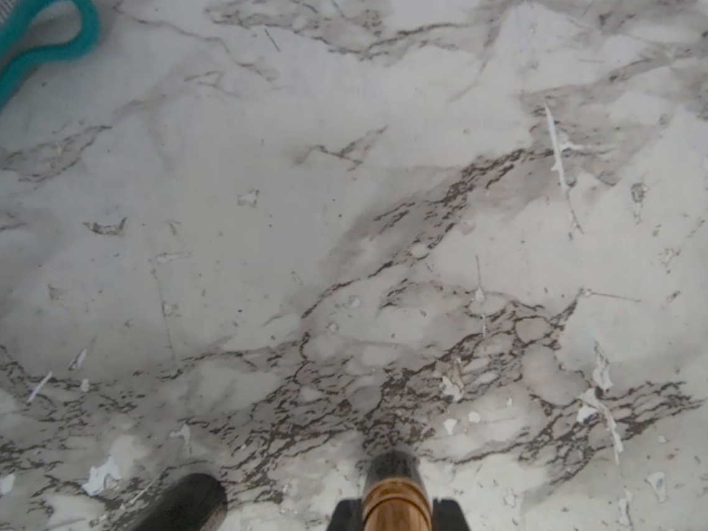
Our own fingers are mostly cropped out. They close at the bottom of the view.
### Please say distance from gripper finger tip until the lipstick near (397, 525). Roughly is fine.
6 millimeters

